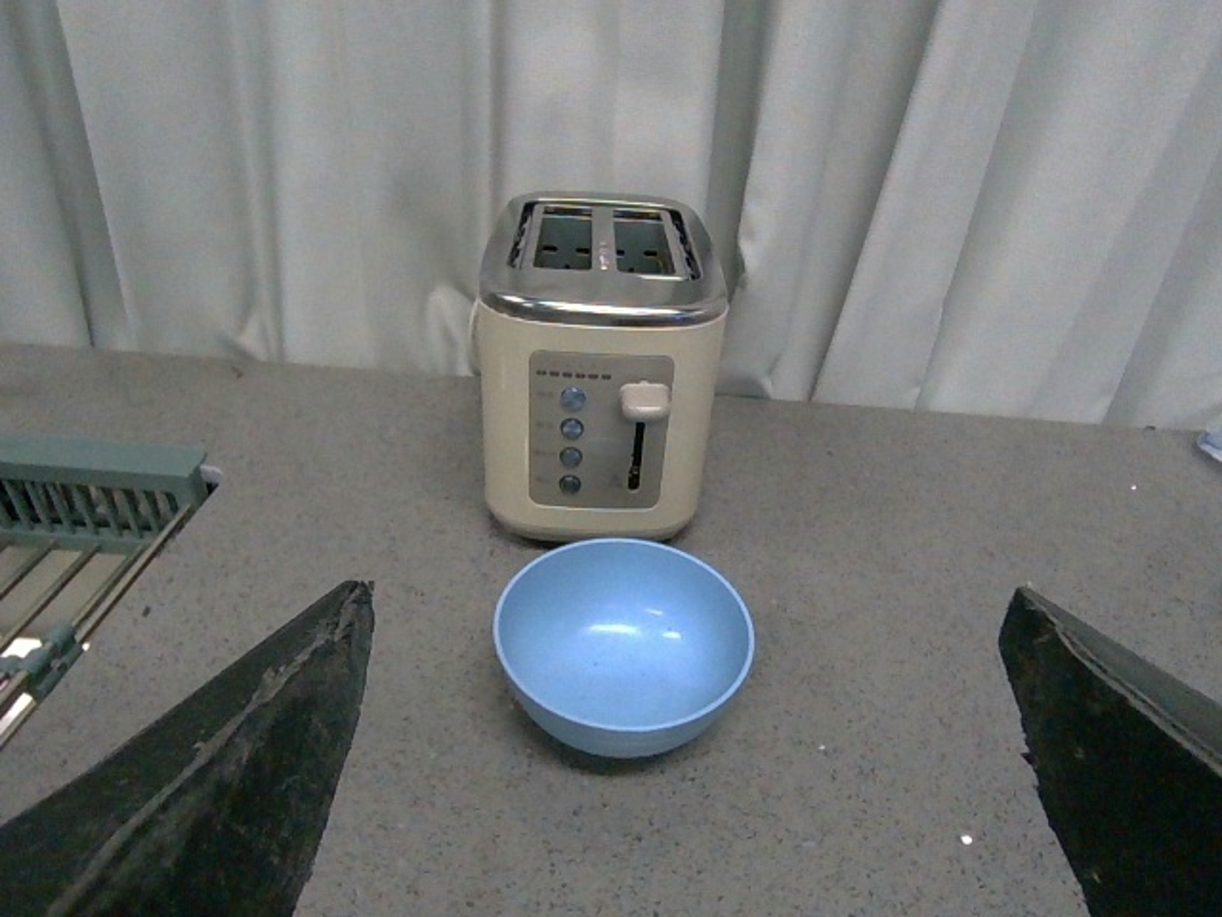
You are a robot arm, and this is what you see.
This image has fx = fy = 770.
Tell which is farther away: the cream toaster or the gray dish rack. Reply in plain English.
the gray dish rack
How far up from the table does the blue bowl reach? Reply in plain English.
Its top is 6 cm up.
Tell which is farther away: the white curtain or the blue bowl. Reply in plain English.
Farther: the white curtain
